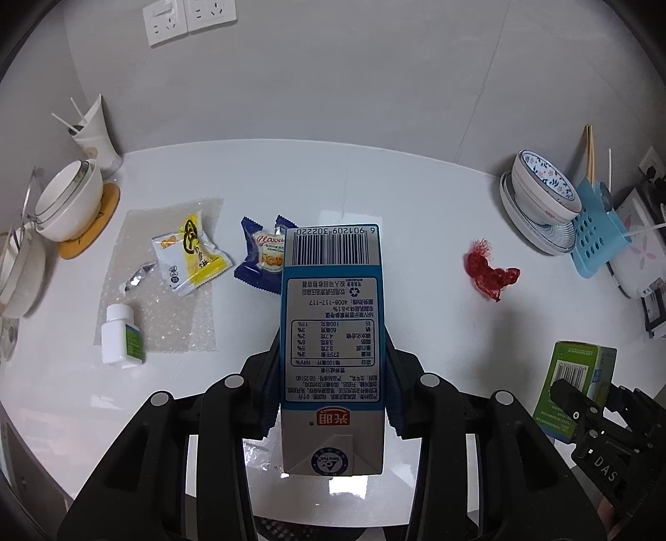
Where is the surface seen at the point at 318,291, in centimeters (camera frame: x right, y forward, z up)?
(-0.5, 10.0, -0.7)

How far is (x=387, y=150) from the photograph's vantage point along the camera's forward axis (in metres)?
0.419

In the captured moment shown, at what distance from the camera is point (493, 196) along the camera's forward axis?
1.272ft

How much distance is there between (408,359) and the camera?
0.288 ft

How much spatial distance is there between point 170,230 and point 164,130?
269mm

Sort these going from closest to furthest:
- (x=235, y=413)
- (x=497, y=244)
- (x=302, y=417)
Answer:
(x=235, y=413) < (x=302, y=417) < (x=497, y=244)

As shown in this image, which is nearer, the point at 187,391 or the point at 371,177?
the point at 187,391

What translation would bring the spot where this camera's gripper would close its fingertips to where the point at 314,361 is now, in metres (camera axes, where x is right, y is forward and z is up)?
(-0.006, -0.038, 0.002)

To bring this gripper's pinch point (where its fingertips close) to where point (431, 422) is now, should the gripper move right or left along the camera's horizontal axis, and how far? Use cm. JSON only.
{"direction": "right", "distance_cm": 2.7}

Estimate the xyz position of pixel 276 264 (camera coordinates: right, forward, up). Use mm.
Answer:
(-56, 259, 10)

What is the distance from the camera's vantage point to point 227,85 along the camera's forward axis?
0.318 meters

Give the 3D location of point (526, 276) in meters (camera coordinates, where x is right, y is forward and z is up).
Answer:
(0.299, 0.309, -0.004)

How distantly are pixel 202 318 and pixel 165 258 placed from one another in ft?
0.314

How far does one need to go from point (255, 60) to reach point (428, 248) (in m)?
0.384

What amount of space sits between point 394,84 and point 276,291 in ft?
1.136

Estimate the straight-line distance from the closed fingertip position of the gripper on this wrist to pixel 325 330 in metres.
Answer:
0.038

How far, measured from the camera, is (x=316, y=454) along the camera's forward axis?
3.17 inches

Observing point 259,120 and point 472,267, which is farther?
point 259,120

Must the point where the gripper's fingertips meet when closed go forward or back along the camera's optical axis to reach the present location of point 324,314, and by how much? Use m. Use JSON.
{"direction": "back", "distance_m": 0.033}

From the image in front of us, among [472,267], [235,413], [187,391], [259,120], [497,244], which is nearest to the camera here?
[235,413]

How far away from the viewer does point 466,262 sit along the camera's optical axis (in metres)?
0.314

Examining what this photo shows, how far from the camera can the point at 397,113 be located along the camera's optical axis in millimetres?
351

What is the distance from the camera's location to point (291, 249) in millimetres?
106

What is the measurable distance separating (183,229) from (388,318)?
273mm

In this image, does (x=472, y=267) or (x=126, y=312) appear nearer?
(x=126, y=312)

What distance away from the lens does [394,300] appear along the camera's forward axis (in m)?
0.283

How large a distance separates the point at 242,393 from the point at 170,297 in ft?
0.847
